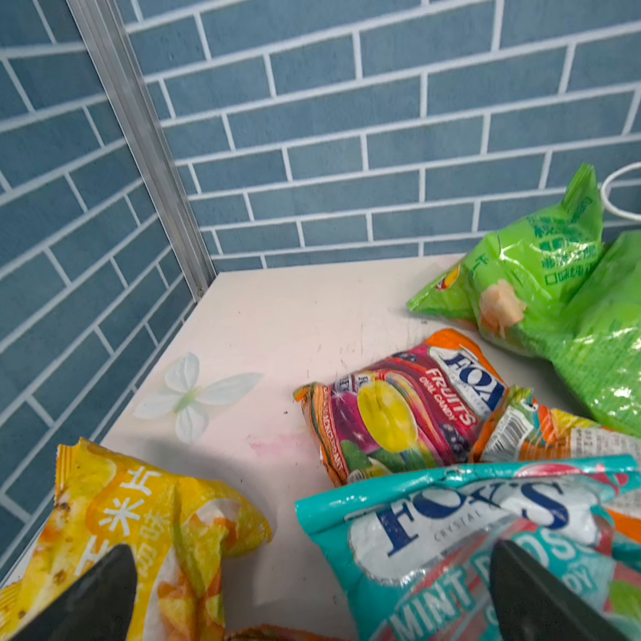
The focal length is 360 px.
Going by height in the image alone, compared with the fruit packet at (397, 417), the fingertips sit lower.
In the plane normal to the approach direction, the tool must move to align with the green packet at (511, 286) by 13.7 cm right and 0.9 cm up.
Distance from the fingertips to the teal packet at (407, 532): 5.1 cm.
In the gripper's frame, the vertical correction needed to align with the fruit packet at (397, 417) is 4.6 cm down.
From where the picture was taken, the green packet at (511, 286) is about 24.7 cm away.
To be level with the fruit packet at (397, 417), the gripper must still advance 11.0 cm.
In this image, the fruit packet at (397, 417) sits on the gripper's right.
